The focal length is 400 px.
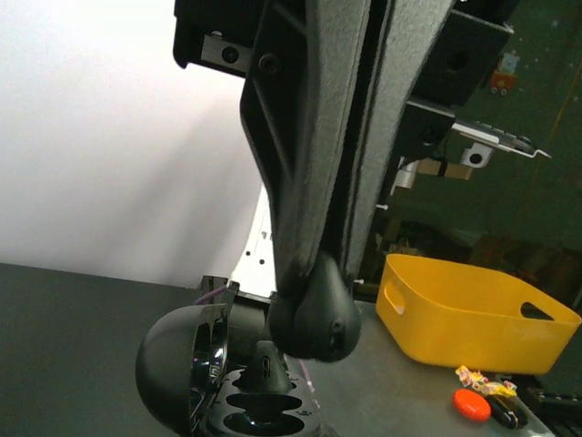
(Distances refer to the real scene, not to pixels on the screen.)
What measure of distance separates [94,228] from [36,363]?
0.283 metres

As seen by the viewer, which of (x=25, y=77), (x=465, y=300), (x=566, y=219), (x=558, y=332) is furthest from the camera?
(x=566, y=219)

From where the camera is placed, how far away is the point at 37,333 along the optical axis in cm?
50.1

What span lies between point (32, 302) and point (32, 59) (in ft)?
1.234

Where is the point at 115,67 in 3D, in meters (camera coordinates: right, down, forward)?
(-0.281, -0.242, 0.613)

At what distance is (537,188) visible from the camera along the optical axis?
2.886 m

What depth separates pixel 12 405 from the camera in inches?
15.41

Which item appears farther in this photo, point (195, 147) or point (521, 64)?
point (521, 64)

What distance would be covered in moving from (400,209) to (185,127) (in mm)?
2328

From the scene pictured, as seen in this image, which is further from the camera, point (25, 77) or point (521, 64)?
point (521, 64)

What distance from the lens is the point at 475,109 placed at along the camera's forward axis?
2.645 m

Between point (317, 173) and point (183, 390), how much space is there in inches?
2.05

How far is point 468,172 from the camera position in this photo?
84.2 cm

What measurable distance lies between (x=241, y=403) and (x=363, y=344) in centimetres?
62.5

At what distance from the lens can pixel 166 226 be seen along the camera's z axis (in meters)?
0.709

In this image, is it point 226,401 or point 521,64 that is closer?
point 226,401

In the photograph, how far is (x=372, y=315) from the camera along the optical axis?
786 millimetres

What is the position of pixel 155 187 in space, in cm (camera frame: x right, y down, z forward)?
(-24.1, -5.6, 68.3)

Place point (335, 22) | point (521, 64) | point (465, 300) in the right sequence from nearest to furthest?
point (335, 22) < point (465, 300) < point (521, 64)

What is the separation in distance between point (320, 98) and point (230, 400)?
0.070 metres

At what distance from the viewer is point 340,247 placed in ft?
0.260

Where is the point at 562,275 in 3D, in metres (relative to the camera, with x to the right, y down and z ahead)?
(2.055, 0.433, 3.148)

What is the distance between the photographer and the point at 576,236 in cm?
305.4
